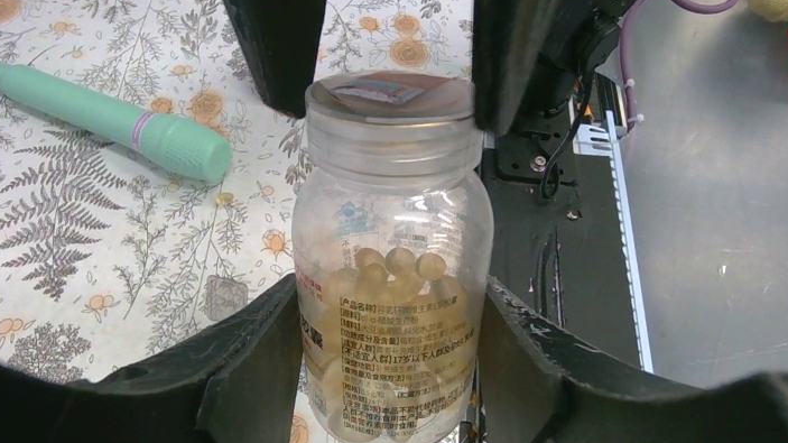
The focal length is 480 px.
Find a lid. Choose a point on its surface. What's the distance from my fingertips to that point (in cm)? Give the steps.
Where the fingertips would meet: at (389, 287), depth ≈ 14.9 cm
Lid: at (389, 119), depth ≈ 9.0 cm
Ahead = object depth - fingertip depth = 9.0 - 14.9 = -5.9 cm
Right of the fingertips ≈ 0.1 cm
Down from the fingertips ≈ -3.9 cm
Straight-line distance = sqrt(ahead^2 + right^2 + down^2) = sqrt((-5.9)^2 + 0.1^2 + (-3.9)^2) = 7.1 cm
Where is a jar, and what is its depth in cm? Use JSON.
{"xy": [392, 218], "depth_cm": 9.9}
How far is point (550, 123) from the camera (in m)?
0.44
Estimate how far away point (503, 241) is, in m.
0.40
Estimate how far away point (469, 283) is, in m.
0.11
